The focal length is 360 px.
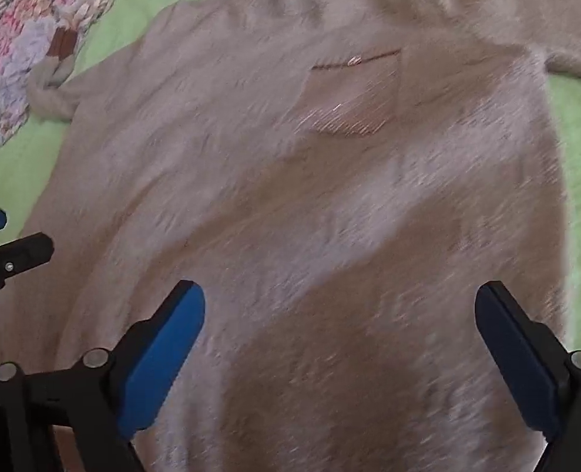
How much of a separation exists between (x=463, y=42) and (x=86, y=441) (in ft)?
0.967

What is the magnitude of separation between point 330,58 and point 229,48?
0.108 meters

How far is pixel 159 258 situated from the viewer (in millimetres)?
215

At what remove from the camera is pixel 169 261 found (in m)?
0.211

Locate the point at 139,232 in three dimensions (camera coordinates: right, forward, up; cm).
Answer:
(-9.9, 22.5, 0.0)

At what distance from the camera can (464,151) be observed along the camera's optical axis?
0.173 metres

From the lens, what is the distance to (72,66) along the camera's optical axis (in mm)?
564

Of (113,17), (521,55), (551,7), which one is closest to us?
(521,55)

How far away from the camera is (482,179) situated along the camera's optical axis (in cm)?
16.6

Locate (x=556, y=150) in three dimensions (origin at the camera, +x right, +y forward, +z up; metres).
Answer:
(0.141, 0.152, 0.042)

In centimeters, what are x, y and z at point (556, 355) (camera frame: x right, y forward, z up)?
(5.9, 6.4, -3.0)

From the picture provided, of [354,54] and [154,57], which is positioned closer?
[354,54]

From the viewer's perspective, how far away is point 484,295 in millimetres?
94

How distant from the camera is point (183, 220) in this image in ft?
0.733

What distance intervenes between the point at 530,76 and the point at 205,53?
28.4 cm

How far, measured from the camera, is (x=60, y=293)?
24.0 cm

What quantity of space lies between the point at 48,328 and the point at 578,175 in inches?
14.58

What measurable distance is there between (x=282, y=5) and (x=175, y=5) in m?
0.208

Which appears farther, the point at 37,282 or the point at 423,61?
the point at 37,282

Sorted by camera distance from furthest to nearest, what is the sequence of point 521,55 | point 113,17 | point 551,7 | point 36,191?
point 113,17, point 36,191, point 551,7, point 521,55

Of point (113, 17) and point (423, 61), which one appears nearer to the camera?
point (423, 61)

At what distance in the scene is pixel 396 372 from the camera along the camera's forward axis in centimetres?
14.1

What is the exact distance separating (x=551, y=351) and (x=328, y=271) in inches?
4.64
